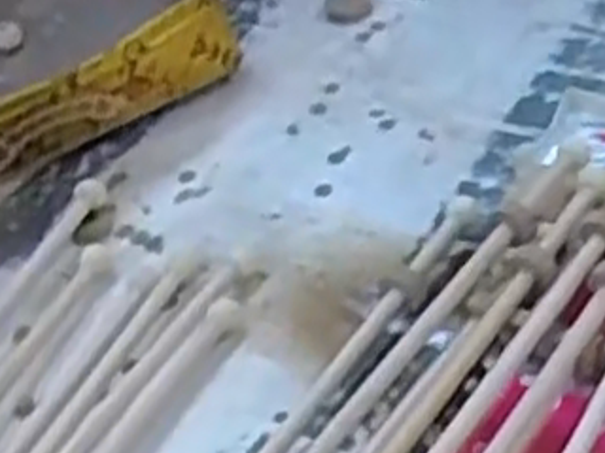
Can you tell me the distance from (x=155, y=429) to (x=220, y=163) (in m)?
0.20

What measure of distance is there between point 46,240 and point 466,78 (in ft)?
0.92

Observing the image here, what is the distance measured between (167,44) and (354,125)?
5.02 inches

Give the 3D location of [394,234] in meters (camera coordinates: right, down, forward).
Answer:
(0.053, 0.005, 0.689)

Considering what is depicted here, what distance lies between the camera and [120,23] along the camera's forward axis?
2.927ft

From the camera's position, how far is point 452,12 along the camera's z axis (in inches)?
33.21

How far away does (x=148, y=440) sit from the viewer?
618 mm

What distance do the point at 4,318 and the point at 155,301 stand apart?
0.08 m

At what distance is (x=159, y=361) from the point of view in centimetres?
64.6

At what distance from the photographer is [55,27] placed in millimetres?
919

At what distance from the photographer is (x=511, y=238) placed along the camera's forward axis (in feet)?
2.09

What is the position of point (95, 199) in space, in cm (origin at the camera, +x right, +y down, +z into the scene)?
(-11.9, -1.8, 74.1)

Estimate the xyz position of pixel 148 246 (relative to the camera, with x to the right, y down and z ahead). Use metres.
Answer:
(-0.087, 0.010, 0.728)

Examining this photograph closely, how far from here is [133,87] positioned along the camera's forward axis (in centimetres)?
79.4

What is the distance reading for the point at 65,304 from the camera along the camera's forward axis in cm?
70.1

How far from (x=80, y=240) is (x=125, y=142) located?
0.295 feet

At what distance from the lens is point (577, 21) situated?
2.623 ft
